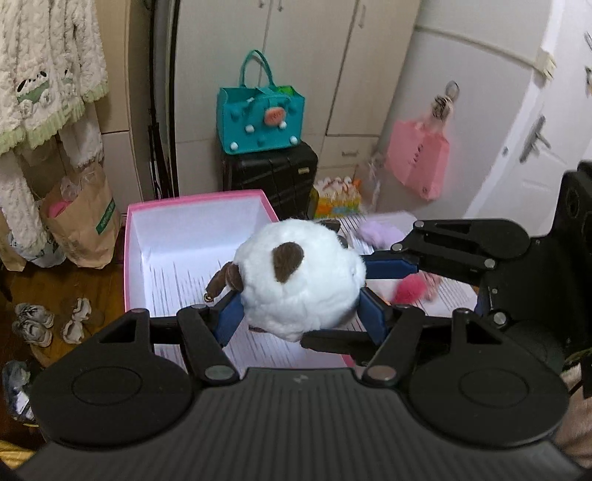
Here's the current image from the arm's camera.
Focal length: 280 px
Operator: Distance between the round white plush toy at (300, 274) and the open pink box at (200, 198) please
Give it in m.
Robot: Roughly 0.295 m.
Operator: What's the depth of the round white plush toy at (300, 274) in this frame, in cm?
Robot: Roughly 12.3 cm.
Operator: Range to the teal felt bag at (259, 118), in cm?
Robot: Roughly 87.1 cm.
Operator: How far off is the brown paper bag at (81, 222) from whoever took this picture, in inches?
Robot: Roughly 29.7 in.
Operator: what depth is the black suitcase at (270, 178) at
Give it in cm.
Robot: Roughly 100.1 cm.
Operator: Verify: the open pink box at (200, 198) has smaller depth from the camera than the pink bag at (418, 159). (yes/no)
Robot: Yes.
